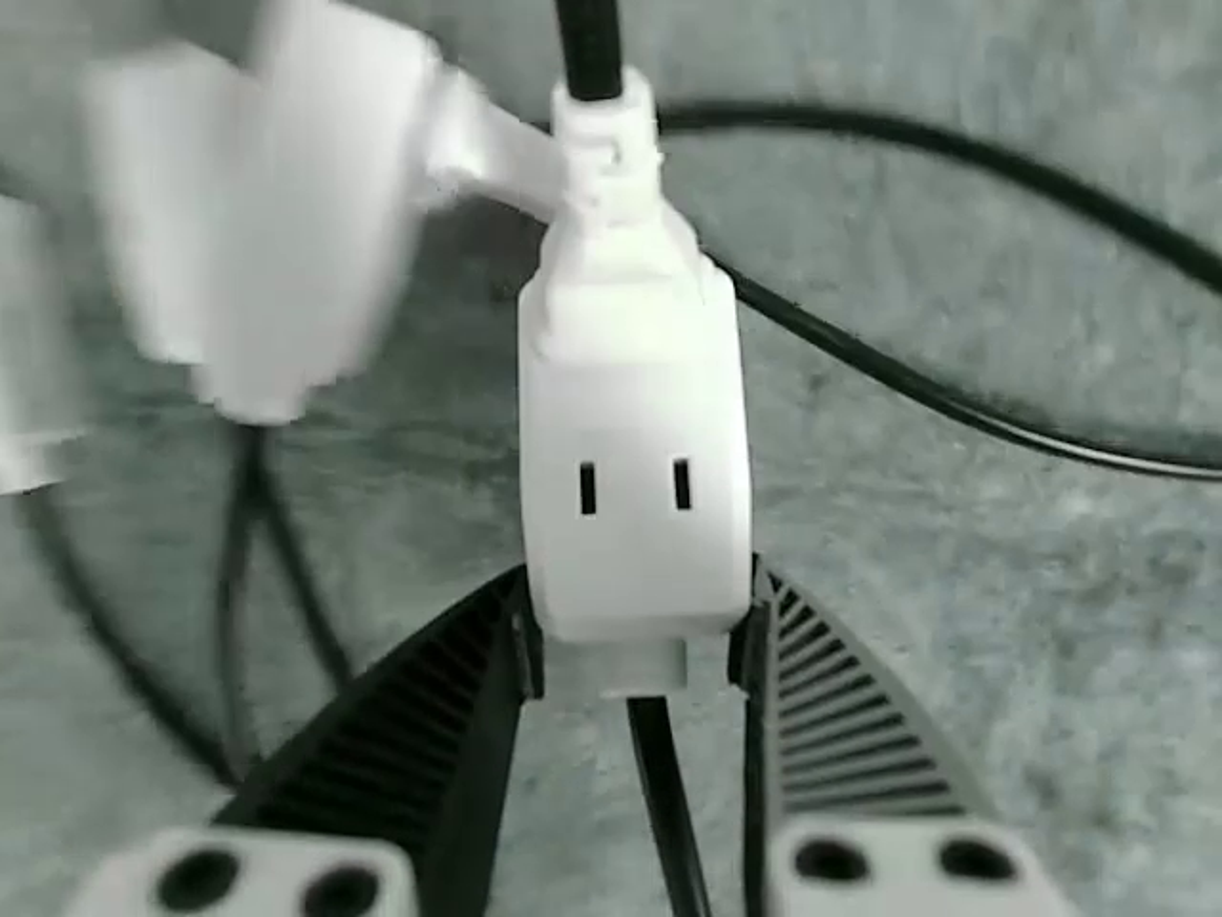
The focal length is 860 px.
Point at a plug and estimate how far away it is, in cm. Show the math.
Location: (631, 362)
Edges: (520, 360), (739, 351)
Size in pixels = √((739 − 520)² + (360 − 351)²) = 219 px
True size ≈ 2.9 cm
Distance from the camera = focal length × true size / size in pixels = 860 × 2.9 / 219 = 11.4 cm
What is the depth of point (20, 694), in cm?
18.2
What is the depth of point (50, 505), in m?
0.18
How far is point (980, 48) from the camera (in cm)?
13.4
